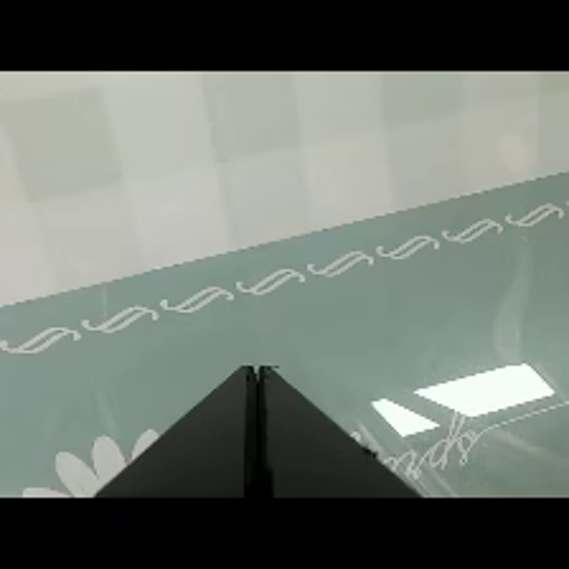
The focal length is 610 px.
I'd like the distance from the camera to the point at (x=557, y=245). Tell me briefly.

Roughly 12.7 inches from the viewpoint.

Depth reading at the point at (x=67, y=384)? Tell me briefly.

10.9 inches or so.

How far does the point at (x=100, y=349) lie from the point of view of this shot? Tell me briefly.

Looks like 10.8 inches.

Please report the distance between the lens and the point at (x=306, y=275). Tell me briefly.

Its depth is about 11.5 inches.

How much distance separates the camera from the point at (x=26, y=443)? Tell me briefly.

11.0 inches.

Please tell me the depth of the point at (x=537, y=158) as seen from the camera. Tell me briefly.

Roughly 12.1 inches.

The point at (x=359, y=153) is how far from the camera? Tell me briefly.

Its depth is about 11.1 inches.

